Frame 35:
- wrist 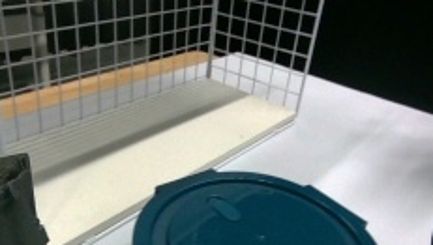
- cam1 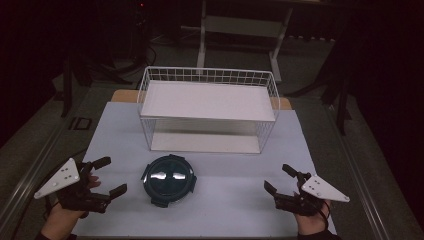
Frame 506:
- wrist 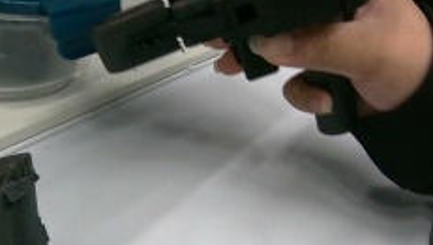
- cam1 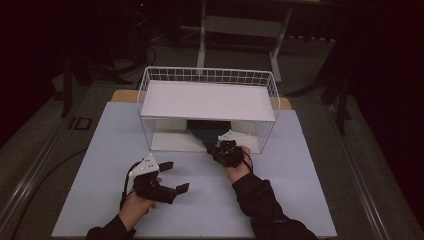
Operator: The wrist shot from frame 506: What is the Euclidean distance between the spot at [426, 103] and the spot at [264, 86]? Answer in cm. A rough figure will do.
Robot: About 17 cm.
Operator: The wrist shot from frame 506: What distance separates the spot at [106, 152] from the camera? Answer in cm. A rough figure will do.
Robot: About 25 cm.
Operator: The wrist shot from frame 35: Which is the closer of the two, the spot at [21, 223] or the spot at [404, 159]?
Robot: The spot at [21, 223].
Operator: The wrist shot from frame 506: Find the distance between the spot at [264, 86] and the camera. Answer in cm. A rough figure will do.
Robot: About 38 cm.
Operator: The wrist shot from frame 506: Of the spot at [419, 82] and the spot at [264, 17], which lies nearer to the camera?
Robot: The spot at [264, 17].
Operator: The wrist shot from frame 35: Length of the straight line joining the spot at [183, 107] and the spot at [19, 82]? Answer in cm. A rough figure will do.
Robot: About 144 cm.
